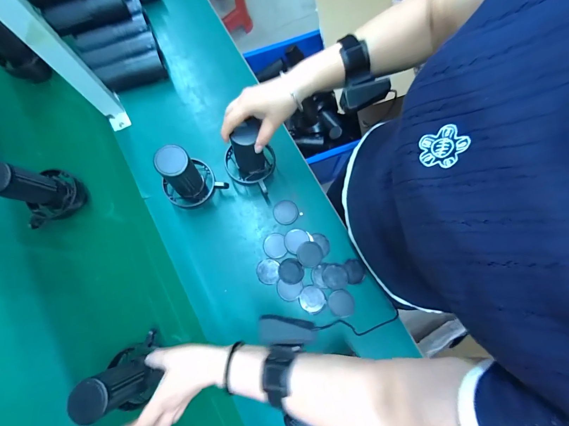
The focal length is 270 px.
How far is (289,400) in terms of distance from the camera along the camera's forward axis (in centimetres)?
30.4

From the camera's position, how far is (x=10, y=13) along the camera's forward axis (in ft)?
1.266

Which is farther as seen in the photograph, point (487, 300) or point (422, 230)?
point (422, 230)

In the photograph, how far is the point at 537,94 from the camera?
175mm

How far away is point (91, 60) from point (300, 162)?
0.519m

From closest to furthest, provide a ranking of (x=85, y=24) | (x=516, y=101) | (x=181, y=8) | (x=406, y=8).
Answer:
1. (x=516, y=101)
2. (x=406, y=8)
3. (x=85, y=24)
4. (x=181, y=8)

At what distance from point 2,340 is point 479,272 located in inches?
42.65

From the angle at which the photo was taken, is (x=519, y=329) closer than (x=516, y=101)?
Yes

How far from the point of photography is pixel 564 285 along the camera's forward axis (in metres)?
0.150

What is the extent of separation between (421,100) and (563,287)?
0.548ft

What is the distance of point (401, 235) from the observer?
0.324 metres

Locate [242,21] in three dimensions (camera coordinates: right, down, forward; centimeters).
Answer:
(-23.9, -108.5, 155.8)

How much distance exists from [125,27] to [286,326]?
735 mm

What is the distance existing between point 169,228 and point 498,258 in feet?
1.778

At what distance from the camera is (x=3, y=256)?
29.76 inches

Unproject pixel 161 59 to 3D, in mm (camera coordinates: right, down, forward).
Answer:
(-285, -355, 634)

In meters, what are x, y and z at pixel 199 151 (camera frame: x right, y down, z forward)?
(-0.190, -0.138, 0.615)

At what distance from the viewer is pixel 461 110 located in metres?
0.215

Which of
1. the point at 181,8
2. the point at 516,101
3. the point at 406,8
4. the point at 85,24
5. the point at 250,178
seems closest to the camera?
the point at 516,101

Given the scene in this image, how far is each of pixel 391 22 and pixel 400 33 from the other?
2.0 cm

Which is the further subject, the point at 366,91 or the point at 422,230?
the point at 366,91

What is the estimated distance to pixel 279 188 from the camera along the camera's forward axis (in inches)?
23.74

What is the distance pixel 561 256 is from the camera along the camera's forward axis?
15.3 cm
